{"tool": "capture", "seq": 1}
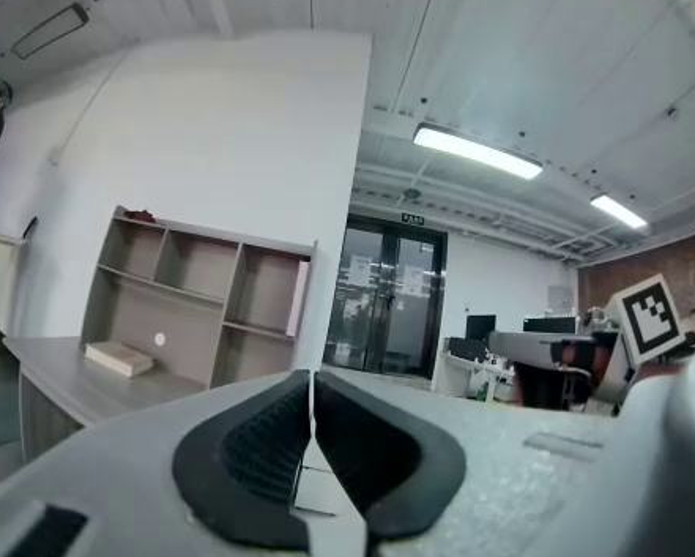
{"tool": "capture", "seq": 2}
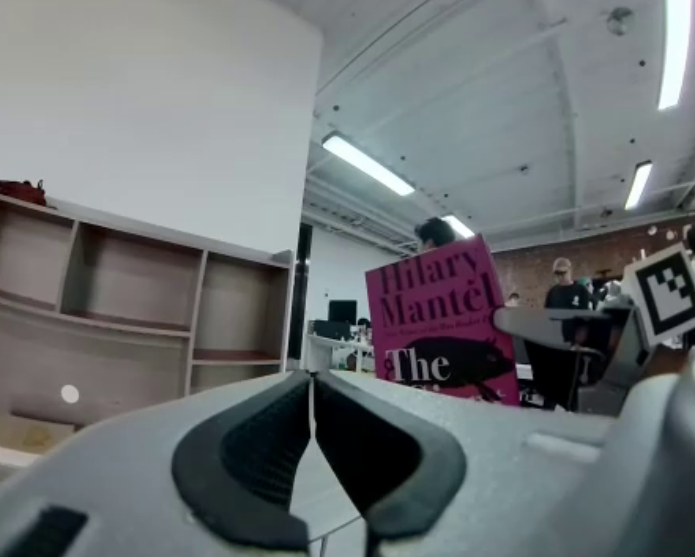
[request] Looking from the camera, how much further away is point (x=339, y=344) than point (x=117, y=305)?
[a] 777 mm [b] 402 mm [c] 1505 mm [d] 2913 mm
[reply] [d]
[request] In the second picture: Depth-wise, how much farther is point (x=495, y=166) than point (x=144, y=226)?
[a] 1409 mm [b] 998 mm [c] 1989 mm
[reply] [c]
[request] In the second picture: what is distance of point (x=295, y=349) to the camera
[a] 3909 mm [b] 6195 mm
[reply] [a]
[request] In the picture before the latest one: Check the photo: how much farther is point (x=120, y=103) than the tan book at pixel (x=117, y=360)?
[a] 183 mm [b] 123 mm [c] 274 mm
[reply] [c]
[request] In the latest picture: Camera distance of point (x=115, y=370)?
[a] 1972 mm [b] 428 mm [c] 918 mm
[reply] [b]
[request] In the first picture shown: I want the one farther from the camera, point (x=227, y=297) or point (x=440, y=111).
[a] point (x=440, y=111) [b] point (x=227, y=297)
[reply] [a]
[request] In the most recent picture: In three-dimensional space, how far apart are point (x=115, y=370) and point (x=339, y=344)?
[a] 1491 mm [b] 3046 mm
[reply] [b]
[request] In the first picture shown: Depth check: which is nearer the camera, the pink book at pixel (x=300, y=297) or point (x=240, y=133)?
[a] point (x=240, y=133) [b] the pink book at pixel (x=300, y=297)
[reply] [b]
